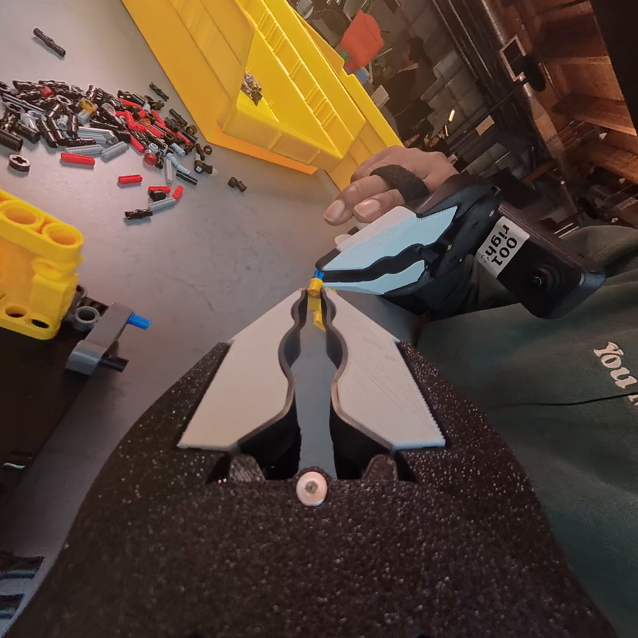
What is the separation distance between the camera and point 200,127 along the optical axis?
10.43 inches

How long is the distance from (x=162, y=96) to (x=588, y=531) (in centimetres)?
47.3

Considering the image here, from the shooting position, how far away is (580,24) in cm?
345.8

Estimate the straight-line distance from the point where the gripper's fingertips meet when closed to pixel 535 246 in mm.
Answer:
160

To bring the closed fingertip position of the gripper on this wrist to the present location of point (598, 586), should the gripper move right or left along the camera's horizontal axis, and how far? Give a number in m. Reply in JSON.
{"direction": "right", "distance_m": 0.168}

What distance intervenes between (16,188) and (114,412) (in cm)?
12.6

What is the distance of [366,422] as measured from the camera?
0.227 ft

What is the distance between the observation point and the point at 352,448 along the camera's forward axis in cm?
7.3

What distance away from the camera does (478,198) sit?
0.596 feet

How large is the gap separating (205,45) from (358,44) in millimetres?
3011

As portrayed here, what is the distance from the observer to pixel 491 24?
394.5cm

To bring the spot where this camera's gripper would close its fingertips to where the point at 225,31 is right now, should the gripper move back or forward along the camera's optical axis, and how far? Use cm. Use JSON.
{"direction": "forward", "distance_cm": 6.0}

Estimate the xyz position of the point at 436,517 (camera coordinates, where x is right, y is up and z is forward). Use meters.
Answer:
(0.021, -0.036, 0.048)

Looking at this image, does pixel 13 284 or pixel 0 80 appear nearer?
pixel 13 284

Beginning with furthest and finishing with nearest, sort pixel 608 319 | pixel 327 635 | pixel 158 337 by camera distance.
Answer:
pixel 608 319 → pixel 158 337 → pixel 327 635

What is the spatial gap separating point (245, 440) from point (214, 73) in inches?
11.97

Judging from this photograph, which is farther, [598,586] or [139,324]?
[598,586]

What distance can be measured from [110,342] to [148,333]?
0.147 ft

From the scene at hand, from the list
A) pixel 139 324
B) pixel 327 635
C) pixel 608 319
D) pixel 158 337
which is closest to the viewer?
pixel 327 635

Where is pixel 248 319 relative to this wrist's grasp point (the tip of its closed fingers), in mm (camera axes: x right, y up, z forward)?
(-52, -15, 46)

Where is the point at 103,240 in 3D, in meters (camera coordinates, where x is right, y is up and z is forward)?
(-0.124, 0.045, 0.153)

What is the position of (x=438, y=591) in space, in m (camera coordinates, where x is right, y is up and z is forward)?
(0.018, -0.041, 0.040)

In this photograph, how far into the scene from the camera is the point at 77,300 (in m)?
0.10

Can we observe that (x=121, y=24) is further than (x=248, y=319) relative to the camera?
Yes

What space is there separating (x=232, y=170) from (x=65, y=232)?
0.807 ft

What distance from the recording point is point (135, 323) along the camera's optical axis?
0.381 feet

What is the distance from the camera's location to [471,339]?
0.32 meters
